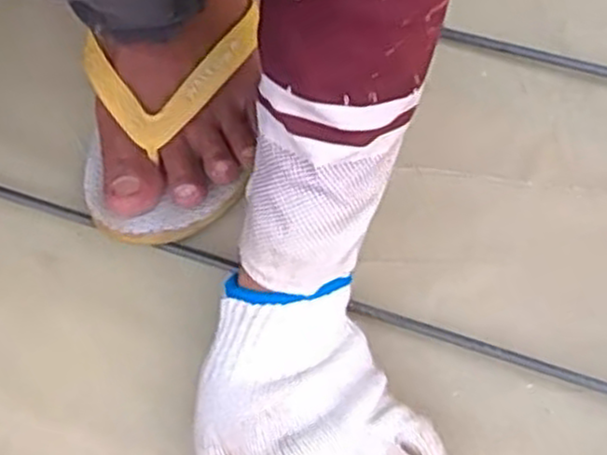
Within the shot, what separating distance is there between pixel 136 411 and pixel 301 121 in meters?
0.214

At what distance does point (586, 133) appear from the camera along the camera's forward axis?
457 mm

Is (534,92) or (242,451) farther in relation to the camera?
(534,92)

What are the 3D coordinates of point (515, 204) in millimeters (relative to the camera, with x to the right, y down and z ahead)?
(132, -14, 447)

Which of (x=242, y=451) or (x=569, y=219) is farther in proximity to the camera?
(x=569, y=219)

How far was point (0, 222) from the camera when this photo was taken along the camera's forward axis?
490 millimetres

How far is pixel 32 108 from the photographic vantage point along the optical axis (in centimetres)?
51.2

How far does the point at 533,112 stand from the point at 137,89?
240 millimetres

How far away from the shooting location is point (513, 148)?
457 millimetres

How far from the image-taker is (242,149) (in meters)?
0.449

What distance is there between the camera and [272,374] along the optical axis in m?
0.369

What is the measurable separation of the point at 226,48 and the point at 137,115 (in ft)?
0.210

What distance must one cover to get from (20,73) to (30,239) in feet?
0.382

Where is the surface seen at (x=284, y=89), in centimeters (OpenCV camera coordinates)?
(-0.6, -5.8, 32.1)

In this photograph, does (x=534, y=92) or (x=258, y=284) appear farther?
(x=534, y=92)

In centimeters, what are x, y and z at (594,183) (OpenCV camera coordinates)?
(18.2, -2.8, 44.3)

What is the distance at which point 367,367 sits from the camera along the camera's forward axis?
394 mm

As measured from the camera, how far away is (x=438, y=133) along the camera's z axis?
1.524 ft

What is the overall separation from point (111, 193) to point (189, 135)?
0.055 metres

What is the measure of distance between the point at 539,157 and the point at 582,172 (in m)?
0.029

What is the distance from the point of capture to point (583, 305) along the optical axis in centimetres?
42.3
